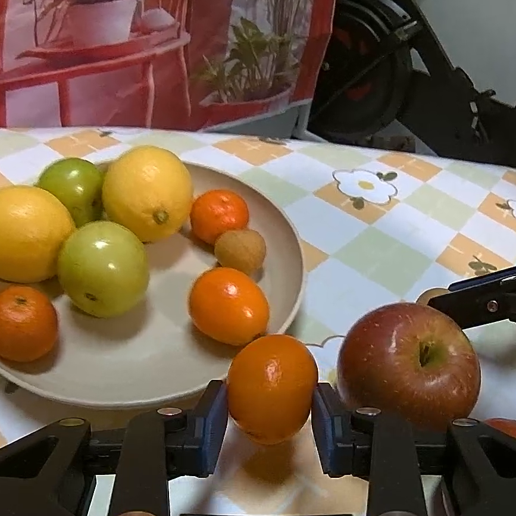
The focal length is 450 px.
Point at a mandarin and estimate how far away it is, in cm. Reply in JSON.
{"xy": [274, 377], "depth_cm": 14.7}
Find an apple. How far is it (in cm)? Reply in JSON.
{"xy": [406, 358], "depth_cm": 17.3}
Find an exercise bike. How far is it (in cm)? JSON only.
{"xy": [369, 84], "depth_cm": 123.6}
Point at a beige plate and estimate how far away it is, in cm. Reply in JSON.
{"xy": [148, 356], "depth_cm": 21.6}
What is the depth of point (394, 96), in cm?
121.2
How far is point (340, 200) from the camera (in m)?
0.352
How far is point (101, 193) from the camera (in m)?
0.246
